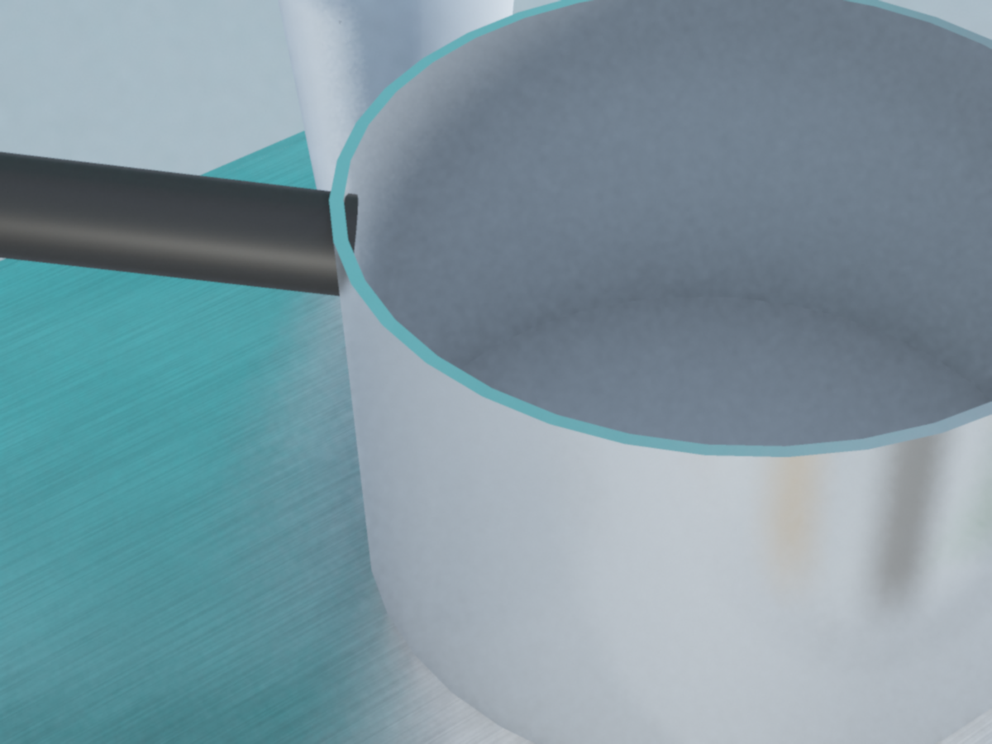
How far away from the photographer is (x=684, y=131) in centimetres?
55.5

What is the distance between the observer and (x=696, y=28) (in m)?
0.537

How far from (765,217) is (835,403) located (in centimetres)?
5.2

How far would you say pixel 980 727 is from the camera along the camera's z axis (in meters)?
0.477

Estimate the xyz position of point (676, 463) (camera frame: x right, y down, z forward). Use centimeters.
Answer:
(3.3, 1.7, 40.6)

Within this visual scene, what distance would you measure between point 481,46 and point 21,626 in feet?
0.556

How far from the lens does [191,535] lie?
527 millimetres

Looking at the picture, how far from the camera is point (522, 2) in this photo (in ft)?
9.855

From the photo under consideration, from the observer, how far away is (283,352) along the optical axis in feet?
1.899

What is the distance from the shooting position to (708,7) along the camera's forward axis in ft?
1.751

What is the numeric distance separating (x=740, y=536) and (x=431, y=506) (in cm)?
6.9

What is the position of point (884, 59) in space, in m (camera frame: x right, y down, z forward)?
(0.092, -0.074, 0.529)

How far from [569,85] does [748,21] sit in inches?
1.79

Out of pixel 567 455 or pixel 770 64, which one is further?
pixel 770 64

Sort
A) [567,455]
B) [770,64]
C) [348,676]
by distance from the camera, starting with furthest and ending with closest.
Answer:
[770,64]
[348,676]
[567,455]

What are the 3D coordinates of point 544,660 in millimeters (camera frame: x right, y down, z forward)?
(10, 59, 456)

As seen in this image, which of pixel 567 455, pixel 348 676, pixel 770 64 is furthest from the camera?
pixel 770 64

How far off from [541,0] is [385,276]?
2.537m

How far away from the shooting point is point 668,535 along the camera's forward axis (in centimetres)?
41.9

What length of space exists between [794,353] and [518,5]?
247.8 cm

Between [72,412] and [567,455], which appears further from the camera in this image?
[72,412]

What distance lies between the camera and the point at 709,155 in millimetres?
560
